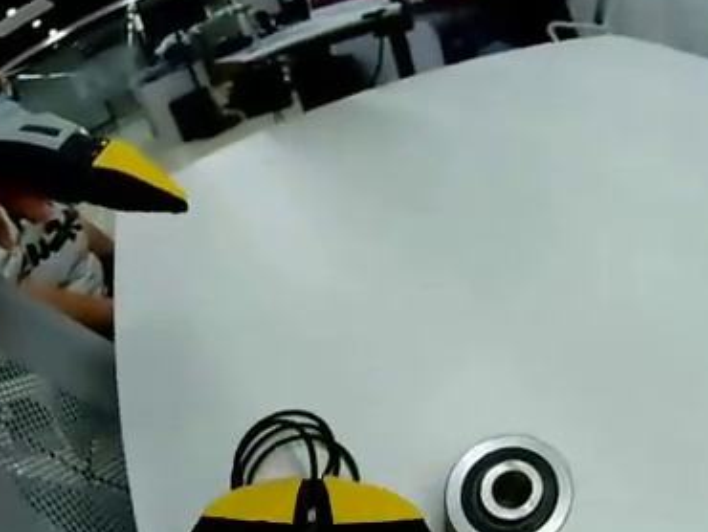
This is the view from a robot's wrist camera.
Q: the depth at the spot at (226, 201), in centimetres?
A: Estimated at 34.8 centimetres.
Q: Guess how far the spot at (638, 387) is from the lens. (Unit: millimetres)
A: Depth: 132 millimetres.
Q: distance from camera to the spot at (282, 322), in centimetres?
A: Close to 21.1 centimetres.
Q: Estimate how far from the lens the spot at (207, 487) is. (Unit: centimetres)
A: It's roughly 14.2 centimetres from the lens.
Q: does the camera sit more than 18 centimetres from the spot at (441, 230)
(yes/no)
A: Yes
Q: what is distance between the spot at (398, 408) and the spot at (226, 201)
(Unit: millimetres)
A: That's roughly 260 millimetres.
